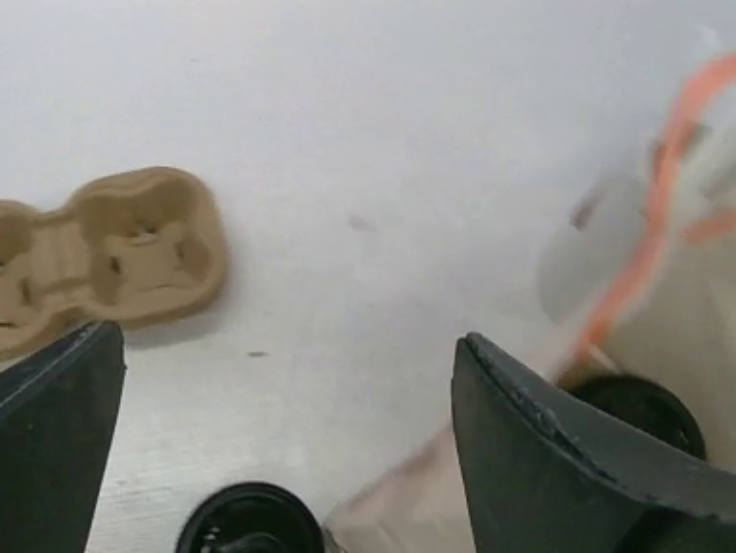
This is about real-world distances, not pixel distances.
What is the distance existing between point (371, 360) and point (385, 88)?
23.5 centimetres

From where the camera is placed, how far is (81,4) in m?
0.62

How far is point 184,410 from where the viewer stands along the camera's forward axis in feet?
1.66

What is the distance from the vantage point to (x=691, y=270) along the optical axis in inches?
15.85

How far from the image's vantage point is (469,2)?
0.68 metres

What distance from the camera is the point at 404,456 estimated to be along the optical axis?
0.52m

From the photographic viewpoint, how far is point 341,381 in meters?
0.53

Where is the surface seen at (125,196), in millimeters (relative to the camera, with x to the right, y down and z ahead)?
(-165, -54, 498)

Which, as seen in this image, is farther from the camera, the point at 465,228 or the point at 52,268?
the point at 465,228

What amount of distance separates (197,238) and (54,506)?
400mm

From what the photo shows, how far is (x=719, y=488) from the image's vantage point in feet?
0.25

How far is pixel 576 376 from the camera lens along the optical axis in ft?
1.45

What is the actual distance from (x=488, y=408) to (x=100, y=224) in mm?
443

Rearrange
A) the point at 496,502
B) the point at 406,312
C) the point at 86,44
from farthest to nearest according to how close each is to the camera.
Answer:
the point at 86,44 → the point at 406,312 → the point at 496,502

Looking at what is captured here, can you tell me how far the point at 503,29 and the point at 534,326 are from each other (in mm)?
276

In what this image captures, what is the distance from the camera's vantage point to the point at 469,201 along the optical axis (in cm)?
60.1

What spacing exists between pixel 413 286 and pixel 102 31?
1.107ft

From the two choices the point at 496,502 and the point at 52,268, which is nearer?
the point at 496,502

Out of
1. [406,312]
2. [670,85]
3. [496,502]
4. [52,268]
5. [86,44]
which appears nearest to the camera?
[496,502]

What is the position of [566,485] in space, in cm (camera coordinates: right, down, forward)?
(2.1, 2.2, 8.3)

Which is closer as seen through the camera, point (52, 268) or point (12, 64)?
point (52, 268)

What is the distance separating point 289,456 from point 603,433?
432 mm

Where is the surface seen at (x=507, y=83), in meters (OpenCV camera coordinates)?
(0.119, -0.166, 0.651)
